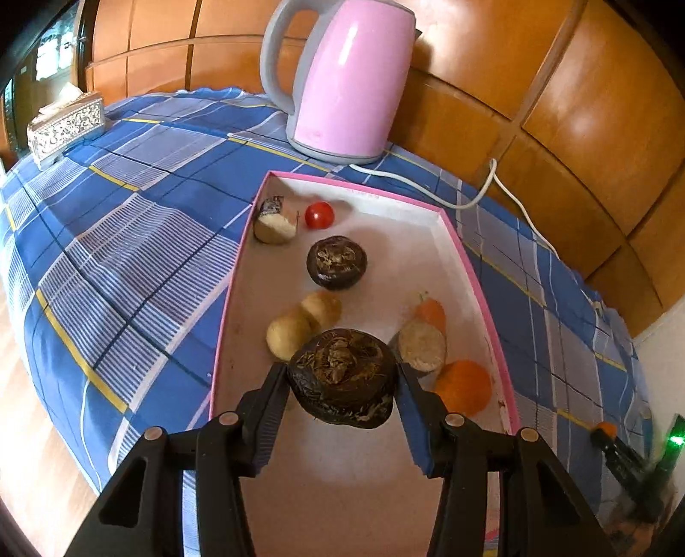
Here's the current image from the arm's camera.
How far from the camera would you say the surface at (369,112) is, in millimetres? Somewhere near 259 mm.
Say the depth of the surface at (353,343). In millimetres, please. That's 108 mm.
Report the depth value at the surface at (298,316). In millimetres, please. I'd say 144 mm.
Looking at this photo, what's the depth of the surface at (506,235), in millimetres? Maybe 353 mm.
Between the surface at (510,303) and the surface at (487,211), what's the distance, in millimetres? Close to 199 mm.
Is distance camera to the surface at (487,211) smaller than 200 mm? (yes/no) no
